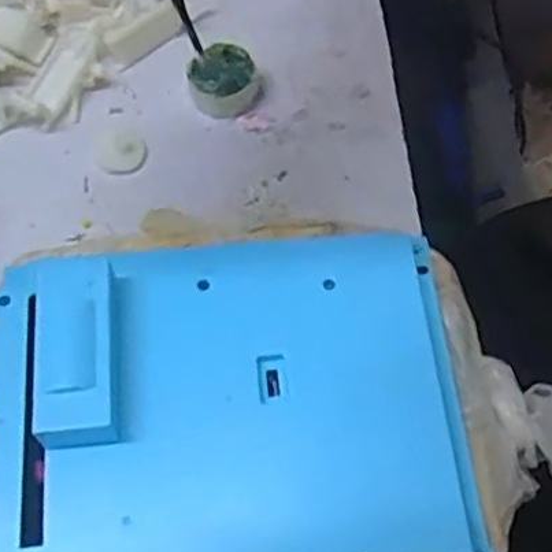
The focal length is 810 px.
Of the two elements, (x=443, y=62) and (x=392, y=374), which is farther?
(x=443, y=62)

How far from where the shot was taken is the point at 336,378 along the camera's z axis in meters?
0.273

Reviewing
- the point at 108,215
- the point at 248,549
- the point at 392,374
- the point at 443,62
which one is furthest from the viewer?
the point at 443,62

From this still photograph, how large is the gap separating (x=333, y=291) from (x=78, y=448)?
0.102 meters

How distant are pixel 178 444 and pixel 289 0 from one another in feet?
0.877

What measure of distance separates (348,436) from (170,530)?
0.065 m

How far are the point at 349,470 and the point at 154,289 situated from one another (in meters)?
0.093

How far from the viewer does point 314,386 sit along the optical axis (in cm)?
27.0

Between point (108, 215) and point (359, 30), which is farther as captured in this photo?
point (359, 30)

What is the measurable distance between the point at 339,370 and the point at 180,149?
0.522ft

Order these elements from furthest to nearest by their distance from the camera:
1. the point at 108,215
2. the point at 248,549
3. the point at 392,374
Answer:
the point at 108,215 > the point at 392,374 > the point at 248,549

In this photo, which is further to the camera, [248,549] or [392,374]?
[392,374]

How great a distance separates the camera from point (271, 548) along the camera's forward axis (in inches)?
9.55

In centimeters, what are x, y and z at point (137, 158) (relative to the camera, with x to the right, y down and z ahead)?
(-6.5, -5.5, 38.6)

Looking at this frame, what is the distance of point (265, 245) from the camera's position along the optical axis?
0.986 ft

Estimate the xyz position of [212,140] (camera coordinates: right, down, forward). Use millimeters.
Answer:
(-30, -64, 392)

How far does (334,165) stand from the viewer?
38.7cm

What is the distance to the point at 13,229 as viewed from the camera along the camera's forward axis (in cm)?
36.7

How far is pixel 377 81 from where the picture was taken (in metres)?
0.413

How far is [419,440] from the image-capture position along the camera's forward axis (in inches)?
10.32

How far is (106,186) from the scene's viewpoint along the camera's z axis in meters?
0.379

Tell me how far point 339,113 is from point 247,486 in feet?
0.703

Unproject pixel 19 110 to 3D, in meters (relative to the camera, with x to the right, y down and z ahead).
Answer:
(-0.119, -0.076, 0.387)
